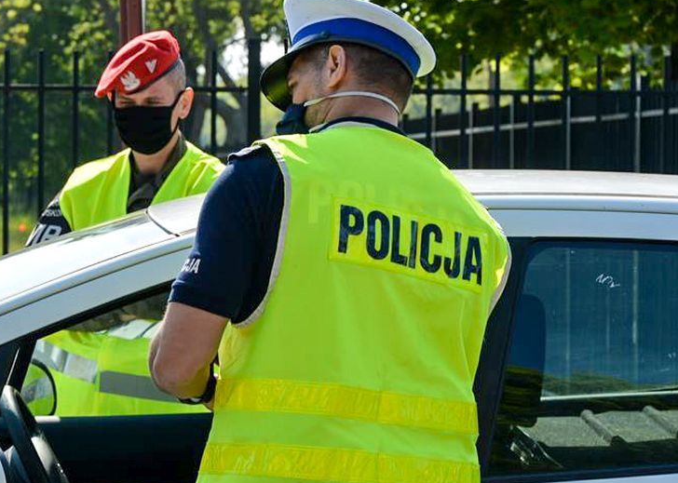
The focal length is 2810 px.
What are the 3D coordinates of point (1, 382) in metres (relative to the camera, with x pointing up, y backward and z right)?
(-0.25, -4.96, -0.60)

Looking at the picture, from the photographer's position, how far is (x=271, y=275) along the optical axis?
4.14 m

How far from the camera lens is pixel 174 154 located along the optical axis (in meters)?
8.21

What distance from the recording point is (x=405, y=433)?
4236mm

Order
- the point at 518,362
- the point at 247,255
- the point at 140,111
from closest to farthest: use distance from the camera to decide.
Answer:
1. the point at 247,255
2. the point at 518,362
3. the point at 140,111

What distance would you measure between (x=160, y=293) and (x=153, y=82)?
319cm

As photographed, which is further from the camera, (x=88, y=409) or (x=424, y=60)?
(x=88, y=409)

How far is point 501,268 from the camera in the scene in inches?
180

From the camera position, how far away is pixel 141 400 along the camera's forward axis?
5939mm

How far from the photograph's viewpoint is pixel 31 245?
6.63 m

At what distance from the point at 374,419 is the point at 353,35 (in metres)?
0.62

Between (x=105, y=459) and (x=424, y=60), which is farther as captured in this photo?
(x=105, y=459)

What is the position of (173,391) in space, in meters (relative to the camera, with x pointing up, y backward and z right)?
(-0.23, -4.28, -0.25)

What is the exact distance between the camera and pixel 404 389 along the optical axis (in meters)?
4.23

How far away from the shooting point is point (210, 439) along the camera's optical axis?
169 inches

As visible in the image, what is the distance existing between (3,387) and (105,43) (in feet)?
185

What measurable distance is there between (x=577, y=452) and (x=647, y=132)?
36.8 ft

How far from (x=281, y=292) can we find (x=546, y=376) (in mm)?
1187

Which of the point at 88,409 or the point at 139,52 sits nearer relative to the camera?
the point at 88,409

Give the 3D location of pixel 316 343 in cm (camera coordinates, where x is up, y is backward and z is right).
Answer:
(-15, -415, -3)

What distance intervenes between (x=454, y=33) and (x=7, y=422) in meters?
17.7

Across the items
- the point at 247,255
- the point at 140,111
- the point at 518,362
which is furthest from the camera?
the point at 140,111

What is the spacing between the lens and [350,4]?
441 centimetres
